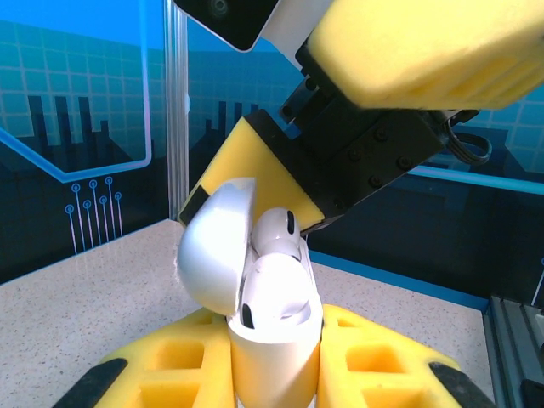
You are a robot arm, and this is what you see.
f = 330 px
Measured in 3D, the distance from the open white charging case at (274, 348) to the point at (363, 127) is 10.5 cm.
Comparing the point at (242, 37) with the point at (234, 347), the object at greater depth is the point at (242, 37).
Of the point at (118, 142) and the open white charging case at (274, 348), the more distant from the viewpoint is the point at (118, 142).
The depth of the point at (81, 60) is 60.3 cm.
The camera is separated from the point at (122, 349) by 6.5 cm.
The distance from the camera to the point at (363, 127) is 14.1 cm.
